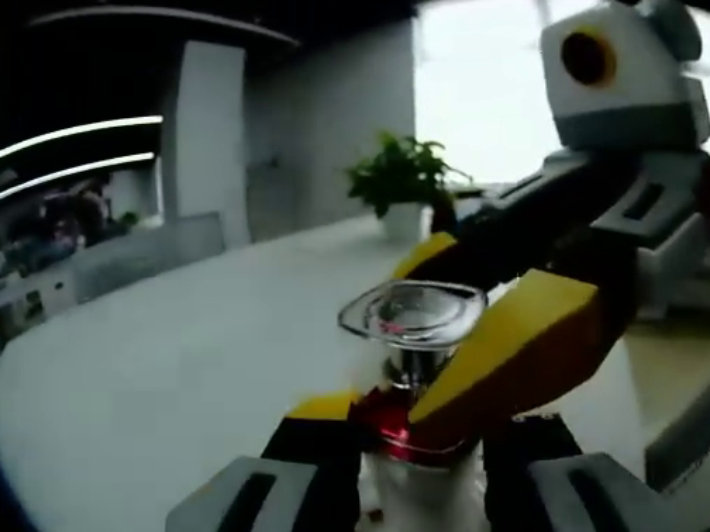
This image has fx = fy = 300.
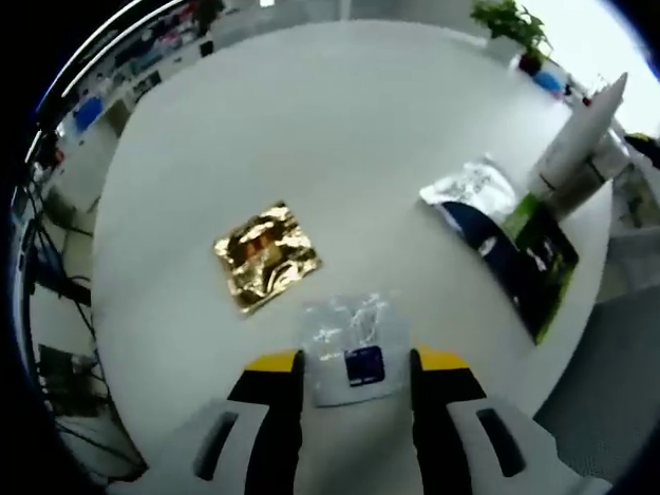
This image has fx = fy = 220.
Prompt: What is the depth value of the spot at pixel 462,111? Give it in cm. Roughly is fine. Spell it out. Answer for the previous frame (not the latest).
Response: one hundred ninety-five centimetres

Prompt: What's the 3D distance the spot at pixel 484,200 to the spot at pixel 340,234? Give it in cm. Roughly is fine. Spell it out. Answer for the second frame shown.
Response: thirteen centimetres

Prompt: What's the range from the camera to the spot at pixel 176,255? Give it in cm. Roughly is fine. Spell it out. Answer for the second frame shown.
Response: sixteen centimetres

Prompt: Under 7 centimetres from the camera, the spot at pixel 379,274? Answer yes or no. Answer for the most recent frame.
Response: no

